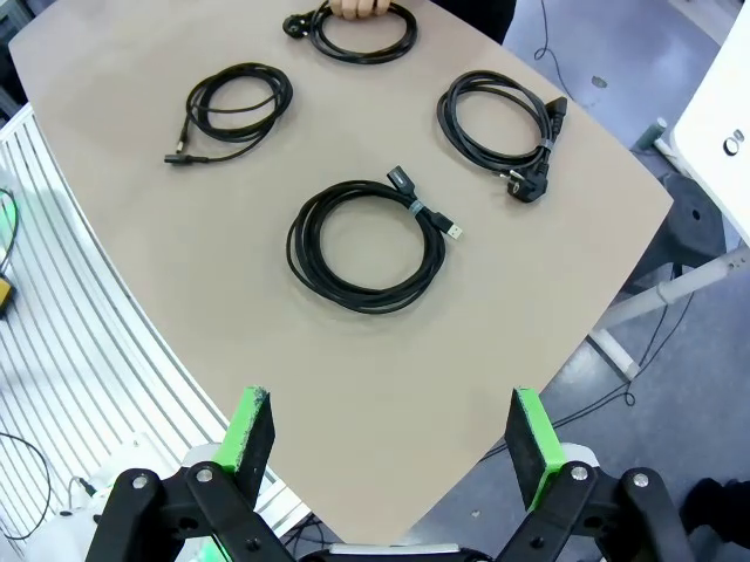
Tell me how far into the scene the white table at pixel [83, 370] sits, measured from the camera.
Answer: Approx. 543 mm.
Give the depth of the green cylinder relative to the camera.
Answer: Approx. 1399 mm.
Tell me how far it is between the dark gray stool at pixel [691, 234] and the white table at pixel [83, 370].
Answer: Approx. 1466 mm.
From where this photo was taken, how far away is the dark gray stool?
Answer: Approx. 985 mm.
